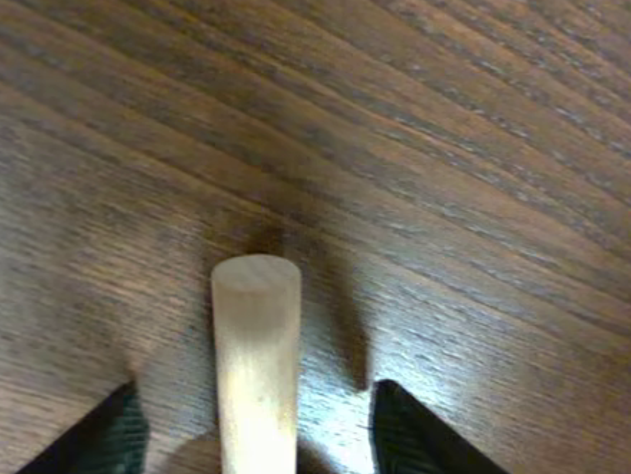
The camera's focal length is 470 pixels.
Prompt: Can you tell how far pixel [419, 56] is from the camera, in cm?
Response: roughly 8.5 cm

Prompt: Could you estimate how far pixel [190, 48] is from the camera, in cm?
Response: roughly 7.6 cm

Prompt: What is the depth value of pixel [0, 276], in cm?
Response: roughly 8.1 cm

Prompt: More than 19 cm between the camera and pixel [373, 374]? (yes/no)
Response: no

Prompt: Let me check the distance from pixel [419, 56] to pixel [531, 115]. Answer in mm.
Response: roughly 25 mm

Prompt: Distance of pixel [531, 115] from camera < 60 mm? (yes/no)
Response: no

